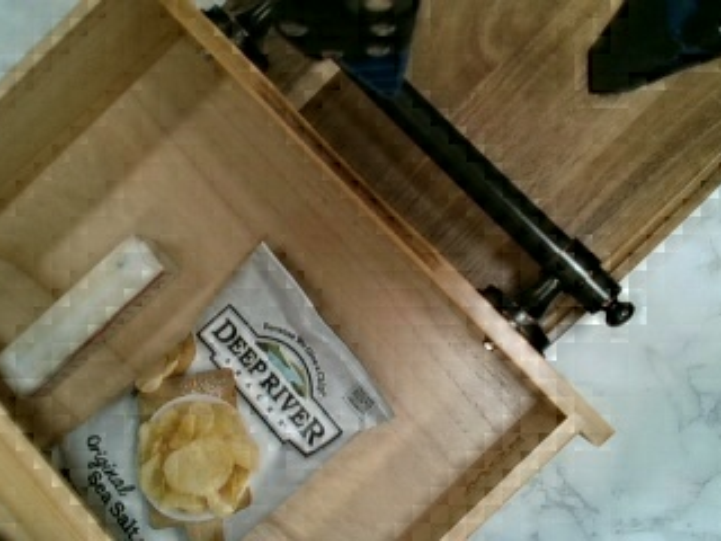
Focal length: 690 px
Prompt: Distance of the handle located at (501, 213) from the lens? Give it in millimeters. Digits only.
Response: 375

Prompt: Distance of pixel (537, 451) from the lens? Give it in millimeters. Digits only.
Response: 342

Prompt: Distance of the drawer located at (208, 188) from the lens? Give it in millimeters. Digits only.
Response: 450

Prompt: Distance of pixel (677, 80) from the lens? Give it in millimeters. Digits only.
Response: 436

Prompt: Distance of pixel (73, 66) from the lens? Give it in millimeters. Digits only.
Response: 403

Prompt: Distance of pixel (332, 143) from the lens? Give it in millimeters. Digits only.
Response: 456

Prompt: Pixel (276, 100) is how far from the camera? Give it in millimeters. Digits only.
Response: 364

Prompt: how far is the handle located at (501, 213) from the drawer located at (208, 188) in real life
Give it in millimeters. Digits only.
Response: 191

